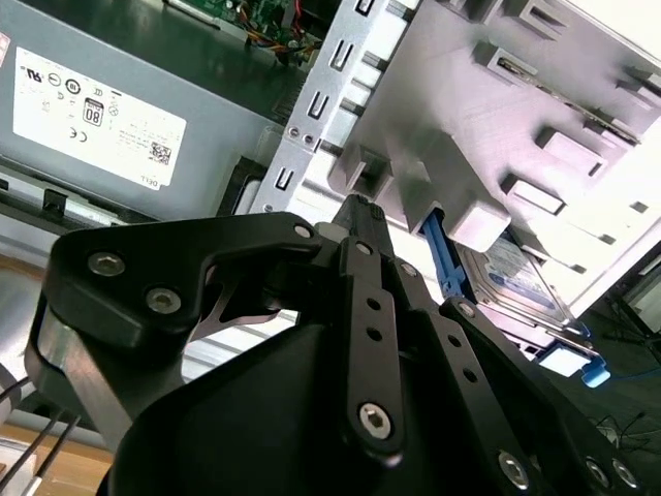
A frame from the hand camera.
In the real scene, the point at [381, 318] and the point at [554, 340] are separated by 22 centimetres, point to point.
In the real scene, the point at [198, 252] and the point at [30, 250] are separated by 45 centimetres, point to point.
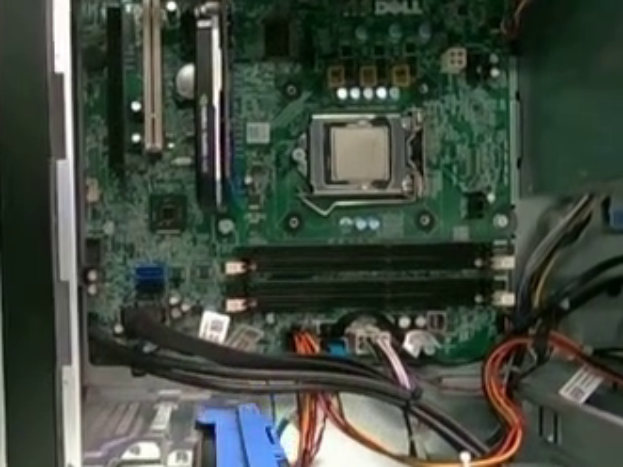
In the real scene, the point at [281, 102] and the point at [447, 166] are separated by 10 centimetres, point to point.
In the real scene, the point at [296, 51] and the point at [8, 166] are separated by 22 centimetres, point to point.
